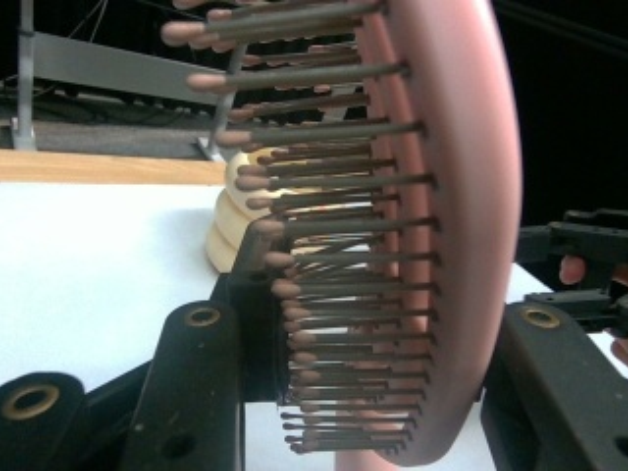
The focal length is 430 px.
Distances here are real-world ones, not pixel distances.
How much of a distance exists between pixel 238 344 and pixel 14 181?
0.396 m

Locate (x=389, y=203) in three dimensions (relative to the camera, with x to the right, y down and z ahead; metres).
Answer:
(0.012, -0.005, 0.069)

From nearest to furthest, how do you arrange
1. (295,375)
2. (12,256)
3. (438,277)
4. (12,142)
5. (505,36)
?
1. (438,277)
2. (295,375)
3. (12,256)
4. (505,36)
5. (12,142)

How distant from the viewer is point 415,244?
63 millimetres

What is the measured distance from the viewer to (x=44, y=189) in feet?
1.226

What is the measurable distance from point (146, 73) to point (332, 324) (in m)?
1.800

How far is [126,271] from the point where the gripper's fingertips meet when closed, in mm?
263

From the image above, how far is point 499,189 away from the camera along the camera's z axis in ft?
0.177

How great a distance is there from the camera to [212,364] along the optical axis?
0.062 metres

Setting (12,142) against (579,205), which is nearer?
(579,205)

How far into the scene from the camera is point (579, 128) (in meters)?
1.122

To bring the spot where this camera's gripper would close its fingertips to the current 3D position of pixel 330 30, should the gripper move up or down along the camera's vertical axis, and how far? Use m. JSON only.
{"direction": "up", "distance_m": 0.038}

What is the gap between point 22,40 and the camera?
134.5 cm

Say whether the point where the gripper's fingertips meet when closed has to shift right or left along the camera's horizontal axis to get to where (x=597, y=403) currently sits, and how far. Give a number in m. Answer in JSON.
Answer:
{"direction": "right", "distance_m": 0.029}

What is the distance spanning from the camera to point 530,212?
4.036 ft

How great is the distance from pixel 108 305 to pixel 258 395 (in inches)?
9.84

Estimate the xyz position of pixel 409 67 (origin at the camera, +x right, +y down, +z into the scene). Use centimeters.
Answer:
(1.2, -2.1, 5.3)

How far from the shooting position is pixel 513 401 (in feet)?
0.226

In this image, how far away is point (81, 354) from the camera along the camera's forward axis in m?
0.257

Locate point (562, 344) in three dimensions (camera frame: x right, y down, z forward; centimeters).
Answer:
(3.9, 1.7, 6.7)

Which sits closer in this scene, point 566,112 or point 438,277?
point 438,277

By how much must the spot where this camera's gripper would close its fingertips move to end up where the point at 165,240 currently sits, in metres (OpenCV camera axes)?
(-0.140, -0.003, 0.264)

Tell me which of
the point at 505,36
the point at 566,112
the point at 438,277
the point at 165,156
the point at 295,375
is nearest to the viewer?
the point at 438,277

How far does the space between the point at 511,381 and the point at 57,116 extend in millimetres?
2109

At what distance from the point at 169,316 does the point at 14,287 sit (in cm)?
26.9

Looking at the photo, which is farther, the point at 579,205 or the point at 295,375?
the point at 579,205
